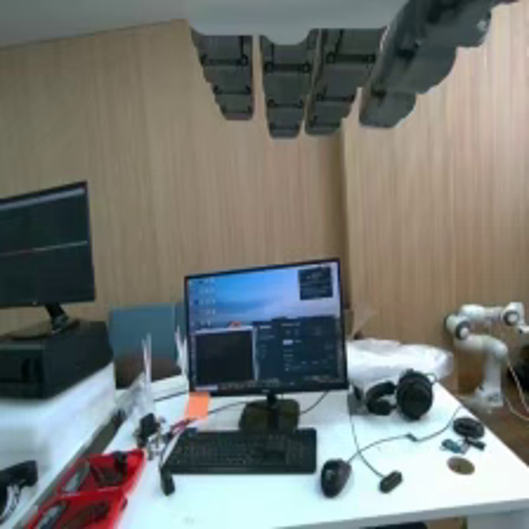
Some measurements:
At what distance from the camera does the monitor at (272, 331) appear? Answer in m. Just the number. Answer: 1.089
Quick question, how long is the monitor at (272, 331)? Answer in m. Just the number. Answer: 0.534
